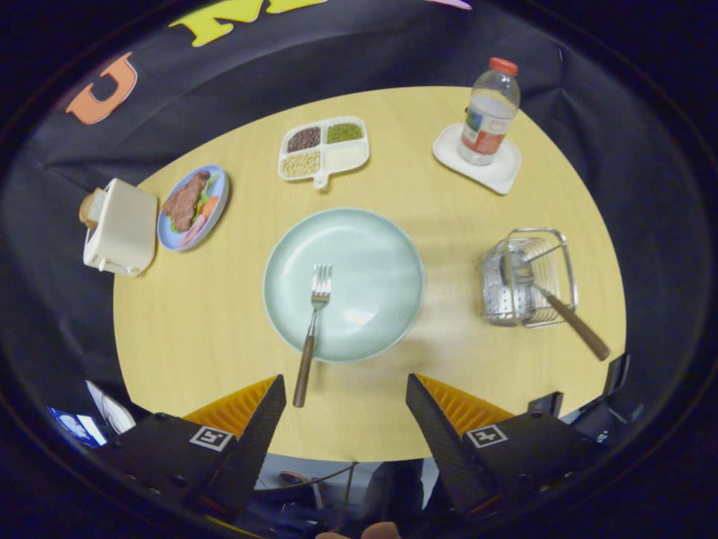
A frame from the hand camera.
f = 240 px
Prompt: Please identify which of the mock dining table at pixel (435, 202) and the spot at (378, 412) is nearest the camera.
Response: the spot at (378, 412)

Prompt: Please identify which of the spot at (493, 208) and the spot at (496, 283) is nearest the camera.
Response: the spot at (496, 283)

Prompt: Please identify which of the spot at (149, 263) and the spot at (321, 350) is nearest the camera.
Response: the spot at (321, 350)

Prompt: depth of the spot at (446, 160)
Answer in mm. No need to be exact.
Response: 323 millimeters

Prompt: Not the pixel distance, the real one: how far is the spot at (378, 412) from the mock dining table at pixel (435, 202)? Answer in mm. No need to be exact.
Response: 332 millimeters

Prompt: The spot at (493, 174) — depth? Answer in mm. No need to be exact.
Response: 306 millimeters

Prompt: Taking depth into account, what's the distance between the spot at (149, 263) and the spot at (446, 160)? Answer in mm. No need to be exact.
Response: 618 millimeters

